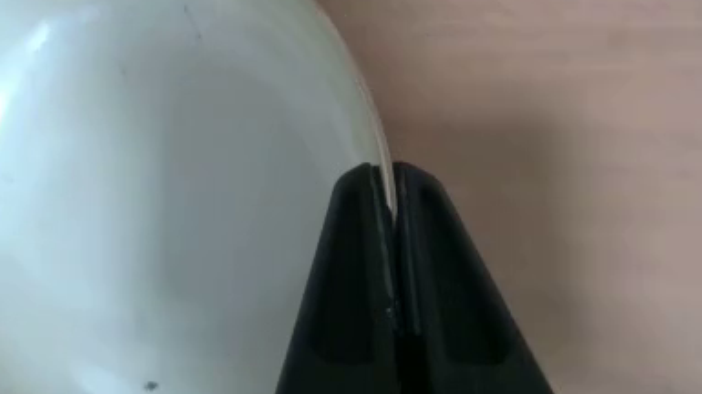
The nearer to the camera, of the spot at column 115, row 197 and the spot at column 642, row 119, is the spot at column 642, row 119.
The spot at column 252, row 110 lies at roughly 0.154 m from the camera.
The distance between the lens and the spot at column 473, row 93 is 0.151 m.
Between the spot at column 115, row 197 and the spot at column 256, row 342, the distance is 0.055 m.
